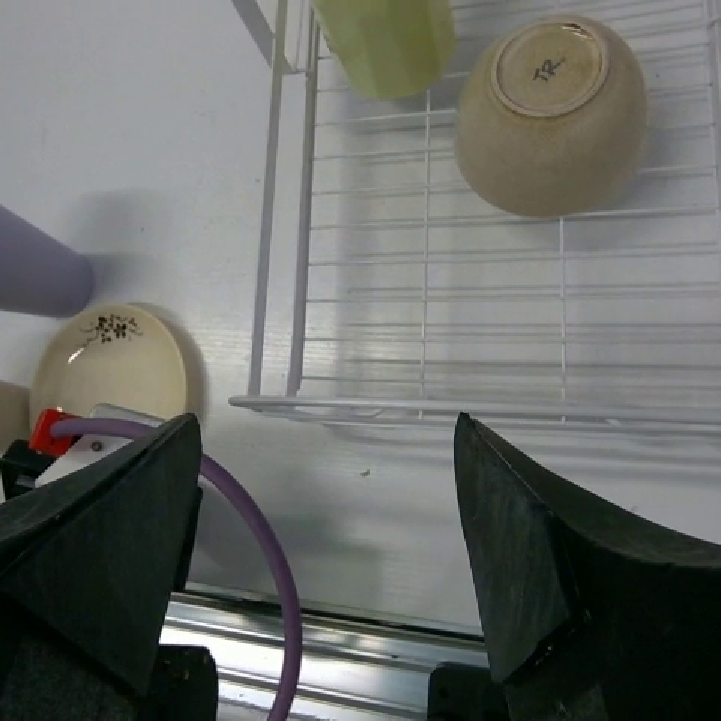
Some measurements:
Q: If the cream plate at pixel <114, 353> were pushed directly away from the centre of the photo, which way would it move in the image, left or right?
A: Left
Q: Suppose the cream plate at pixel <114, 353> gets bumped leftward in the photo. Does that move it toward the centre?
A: No
